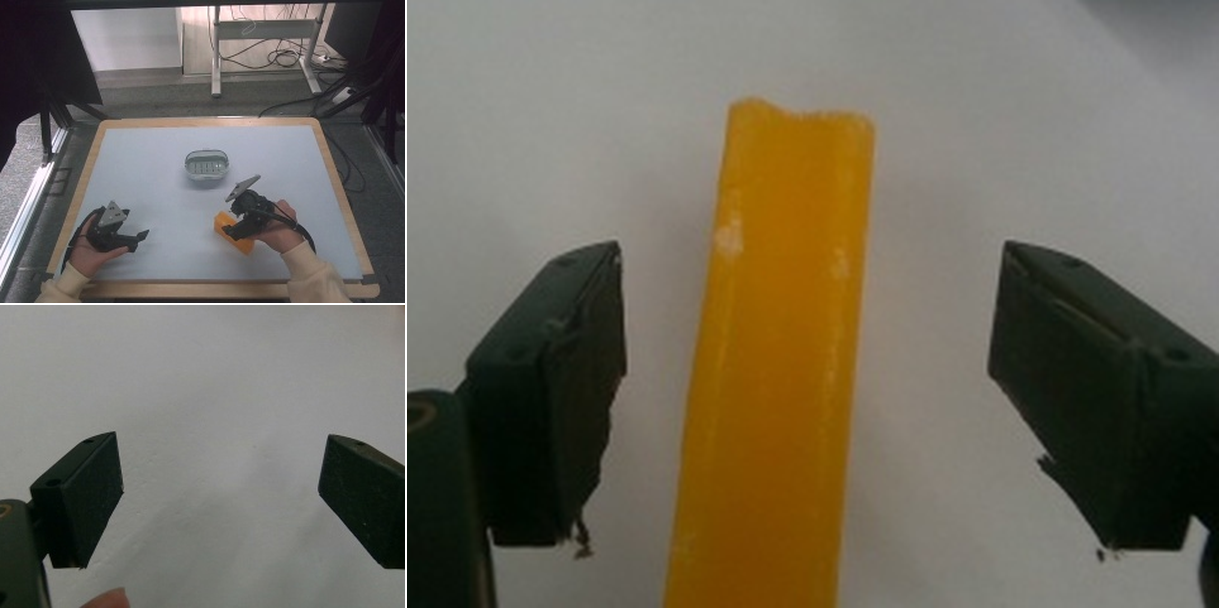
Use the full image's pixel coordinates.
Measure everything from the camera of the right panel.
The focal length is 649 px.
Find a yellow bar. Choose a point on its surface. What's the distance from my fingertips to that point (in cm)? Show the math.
Where the fingertips would meet: at (804, 289), depth ≈ 11.2 cm
Yellow bar: at (779, 353), depth ≈ 11.2 cm
Forward = object depth − fingertip depth = 11.2 − 11.2 = 0.0 cm
Right of the fingertips ≈ -0.4 cm
Down from the fingertips ≈ 1.1 cm
Straight-line distance = √(forward² + right² + down²) = √(0.0² + (-0.4)² + 1.1²) = 1.2 cm
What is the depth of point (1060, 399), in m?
0.081
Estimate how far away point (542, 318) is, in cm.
7.7
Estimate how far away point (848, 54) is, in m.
0.196
